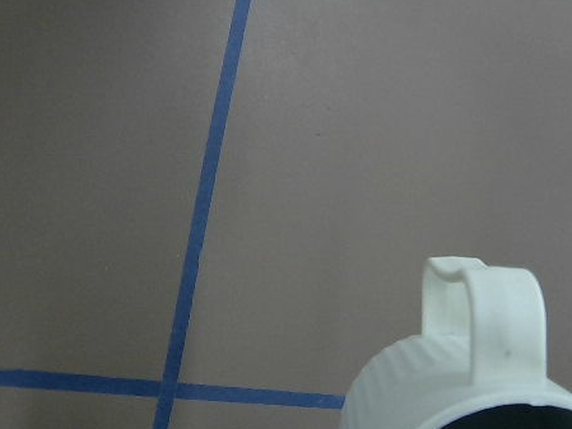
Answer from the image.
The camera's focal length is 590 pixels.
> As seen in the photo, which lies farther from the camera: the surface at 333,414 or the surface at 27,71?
the surface at 333,414
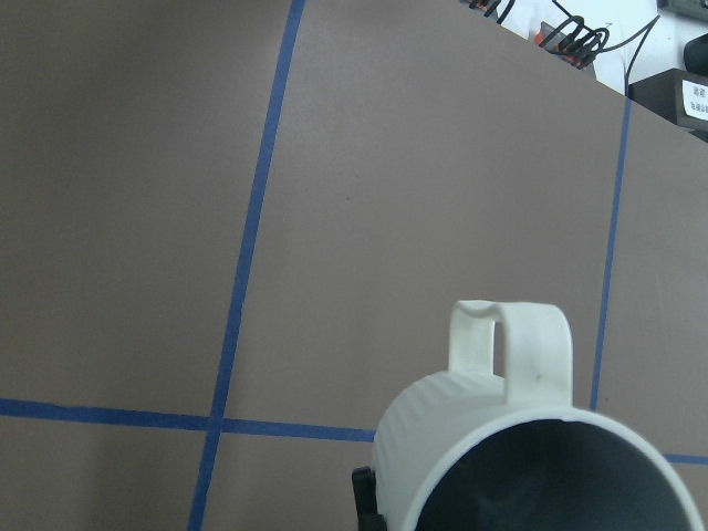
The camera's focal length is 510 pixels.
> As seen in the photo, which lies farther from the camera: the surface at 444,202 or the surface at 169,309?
the surface at 444,202
